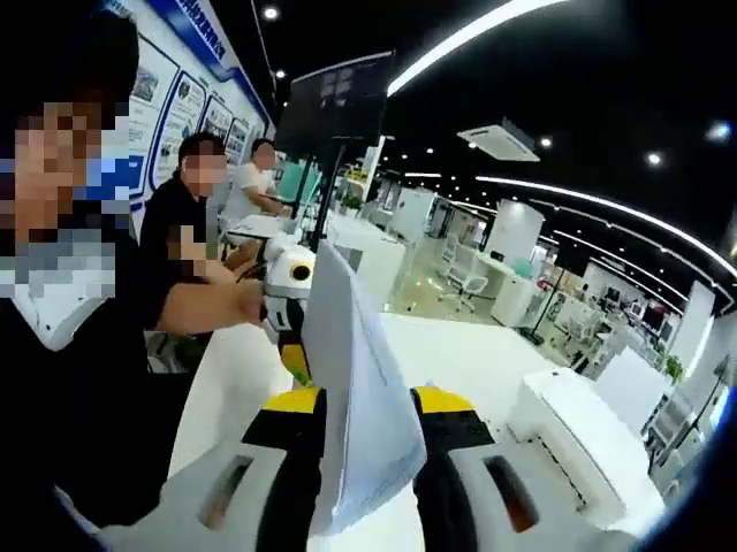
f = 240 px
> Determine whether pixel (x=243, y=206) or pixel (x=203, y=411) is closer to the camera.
pixel (x=203, y=411)
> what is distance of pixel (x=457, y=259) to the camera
3.56 m
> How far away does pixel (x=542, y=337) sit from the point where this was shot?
3.37 m
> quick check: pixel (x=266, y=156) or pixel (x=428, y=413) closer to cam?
pixel (x=428, y=413)
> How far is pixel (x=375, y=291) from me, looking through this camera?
2.34 m
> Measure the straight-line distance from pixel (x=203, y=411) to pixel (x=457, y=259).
3.71 m
